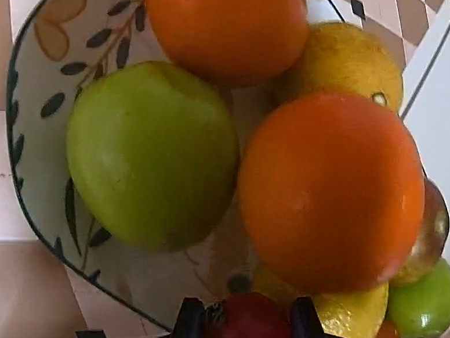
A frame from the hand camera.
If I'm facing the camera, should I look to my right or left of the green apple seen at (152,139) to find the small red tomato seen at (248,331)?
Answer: left
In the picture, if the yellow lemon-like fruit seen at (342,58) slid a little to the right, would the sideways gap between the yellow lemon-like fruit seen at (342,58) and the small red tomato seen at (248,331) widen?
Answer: yes
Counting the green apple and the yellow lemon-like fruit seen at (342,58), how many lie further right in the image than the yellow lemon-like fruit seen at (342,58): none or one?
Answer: none
